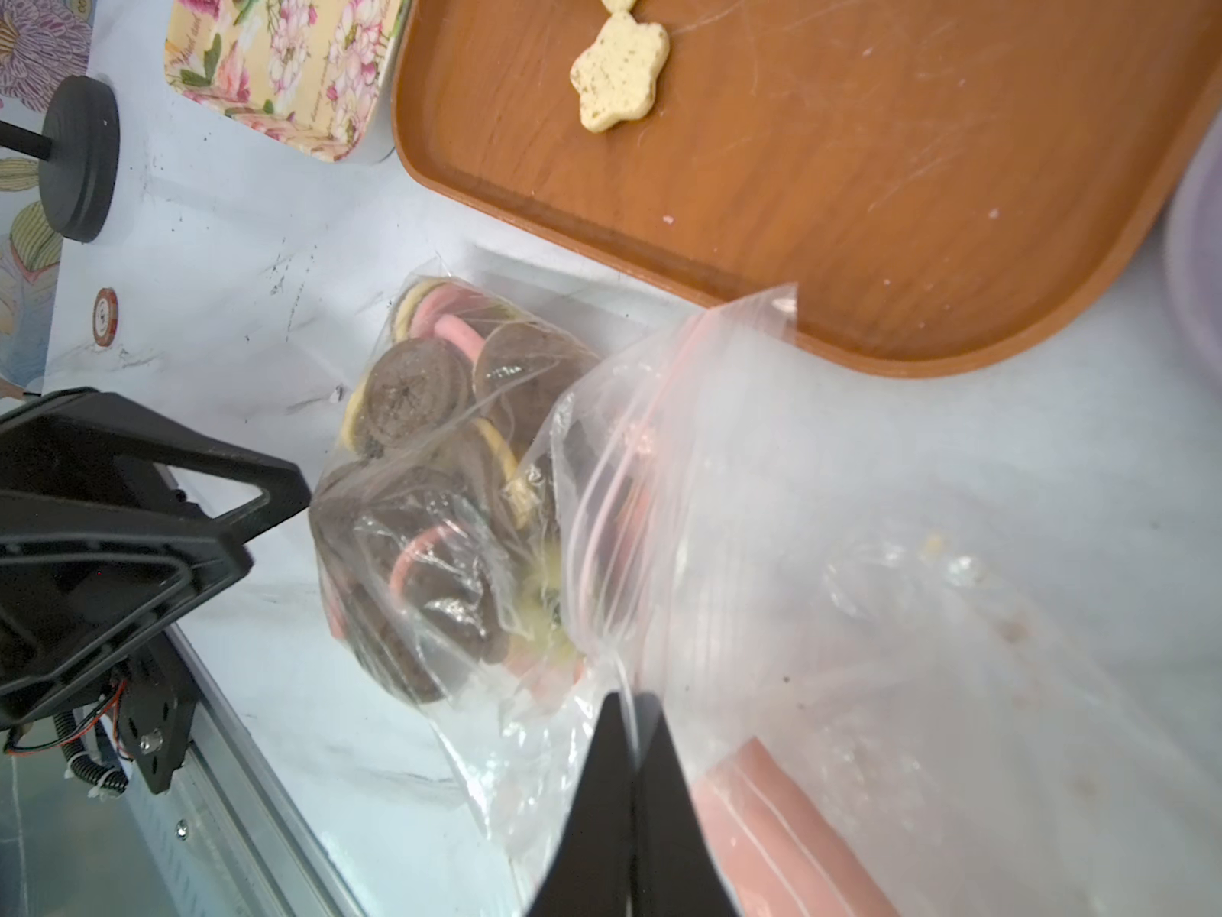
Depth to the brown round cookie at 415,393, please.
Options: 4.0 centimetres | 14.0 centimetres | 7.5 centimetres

14.0 centimetres

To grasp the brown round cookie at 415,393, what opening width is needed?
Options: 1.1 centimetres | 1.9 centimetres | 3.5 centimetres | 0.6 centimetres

3.5 centimetres

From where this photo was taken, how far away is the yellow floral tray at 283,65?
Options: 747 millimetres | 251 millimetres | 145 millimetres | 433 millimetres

251 millimetres

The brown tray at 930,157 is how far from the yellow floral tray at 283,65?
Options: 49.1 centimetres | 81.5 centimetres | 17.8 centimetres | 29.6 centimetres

29.6 centimetres

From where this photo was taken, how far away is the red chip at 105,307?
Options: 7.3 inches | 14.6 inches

14.6 inches

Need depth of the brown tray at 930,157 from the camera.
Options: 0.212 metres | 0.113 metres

0.113 metres

